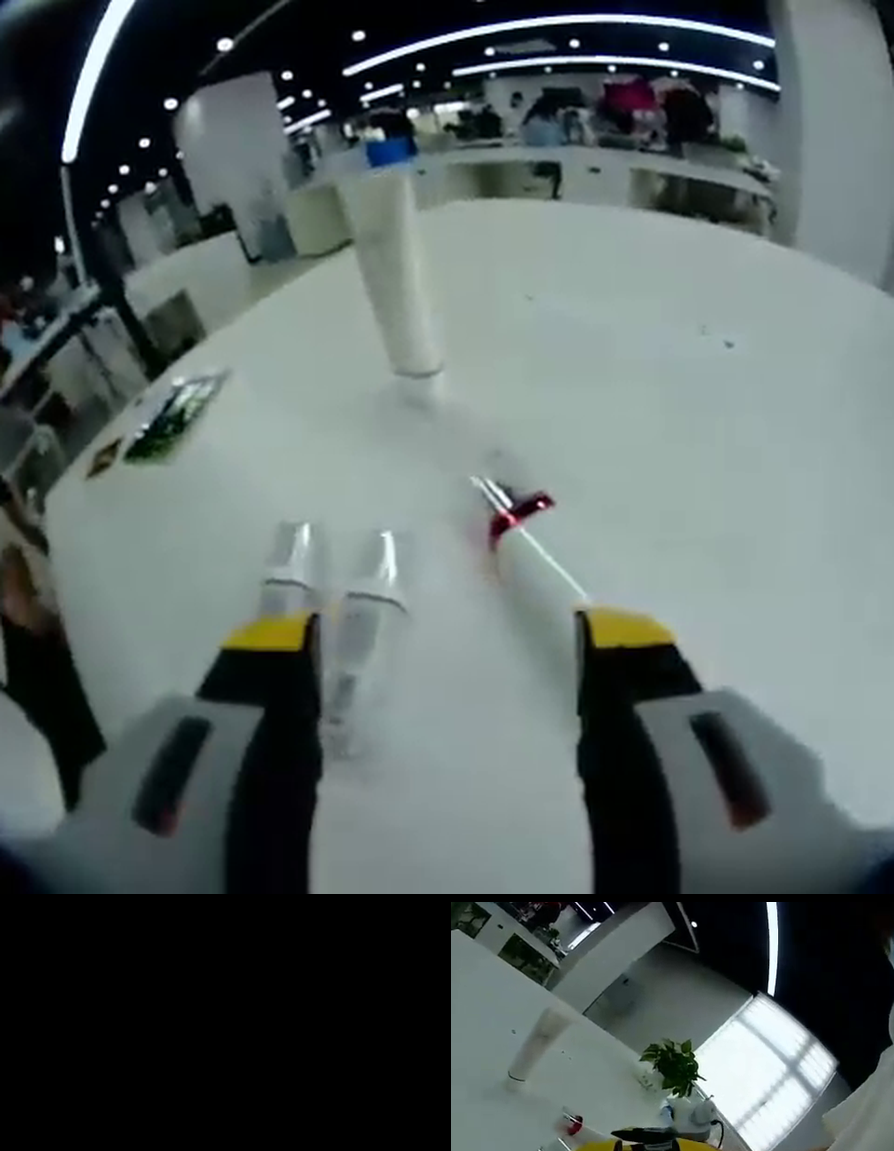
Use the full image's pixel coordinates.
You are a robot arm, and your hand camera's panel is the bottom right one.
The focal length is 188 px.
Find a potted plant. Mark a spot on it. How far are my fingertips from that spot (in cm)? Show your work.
Where the fingertips would meet: pixel (641, 1126), depth ≈ 12.4 cm
Potted plant: pixel (672, 1063), depth ≈ 107.8 cm
Forward = object depth − fingertip depth = 107.8 − 12.4 = 95.4 cm
Right of the fingertips ≈ 16.1 cm
Down from the fingertips ≈ 0.7 cm
Total distance = √(forward² + right² + down²) = √(95.4² + 16.1² + 0.7²) = 96.8 cm
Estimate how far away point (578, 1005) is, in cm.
276.9
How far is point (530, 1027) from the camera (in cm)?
51.4
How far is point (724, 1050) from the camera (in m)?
2.448
